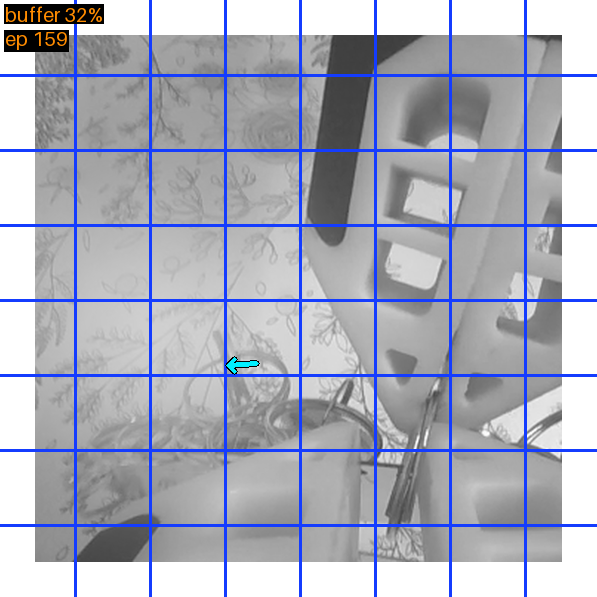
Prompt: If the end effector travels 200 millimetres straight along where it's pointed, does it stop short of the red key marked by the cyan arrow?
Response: no

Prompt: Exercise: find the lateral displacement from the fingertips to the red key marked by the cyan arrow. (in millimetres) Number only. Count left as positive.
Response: +63

